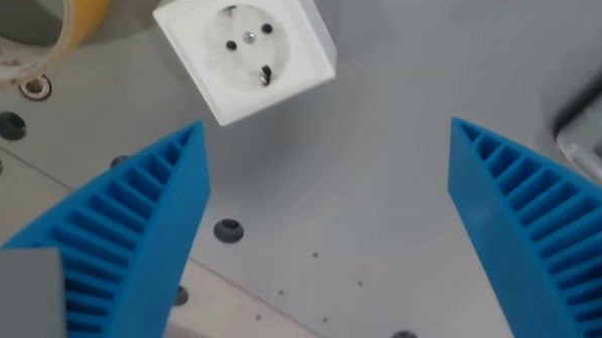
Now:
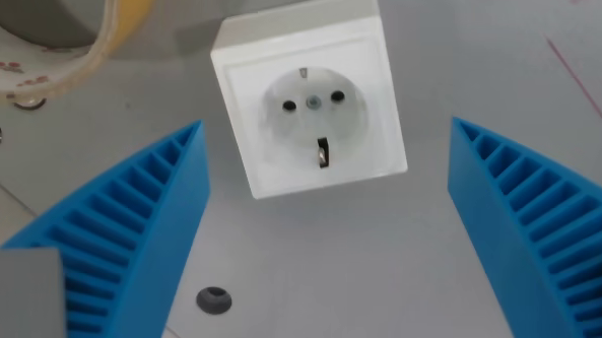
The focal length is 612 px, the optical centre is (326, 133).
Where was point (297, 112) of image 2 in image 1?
[239, 48]
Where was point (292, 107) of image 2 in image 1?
[234, 45]
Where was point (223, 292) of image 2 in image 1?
[236, 225]
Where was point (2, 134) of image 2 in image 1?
[25, 127]
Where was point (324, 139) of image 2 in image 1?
[266, 66]
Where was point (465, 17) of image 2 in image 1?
out of view
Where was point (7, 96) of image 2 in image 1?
[11, 82]
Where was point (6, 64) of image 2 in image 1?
[9, 62]
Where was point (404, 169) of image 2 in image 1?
[331, 74]
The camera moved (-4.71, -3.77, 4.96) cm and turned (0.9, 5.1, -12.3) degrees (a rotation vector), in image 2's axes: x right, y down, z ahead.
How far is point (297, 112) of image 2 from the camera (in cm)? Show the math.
In image 1: (239, 48)
Lens distortion: small
Corrected for the turn = (239, 48) rotated by (-0.9, -5.1, 12.3) degrees = (203, 34)
Shift in x = 203 - 297 = -94 px
Pixels from centre = 203 - 326 = -123 px
Depth = (focal length * move right - pixels from centre * move ahead) / shift = (612 * (-4.71) - (-123) * 4.96) / (-94) = (-2882.52 - (-610.08)) / (-94) = -2272.44 / (-94) = 24.2 cm
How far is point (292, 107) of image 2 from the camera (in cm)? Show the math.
In image 1: (234, 45)
Lens distortion: small
Corrected for the turn = (234, 45) rotated by (-0.9, -5.1, 12.3) degrees = (198, 30)
Shift in x = 198 - 292 = -94 px
Pixels from centre = 198 - 326 = -128 px
Depth = (focal length * move right - pixels from centre * move ahead) / shift = (612 * (-4.71) - (-128) * 4.96) / (-94) = (-2882.52 - (-634.88)) / (-94) = -2247.64 / (-94) = 23.9 cm
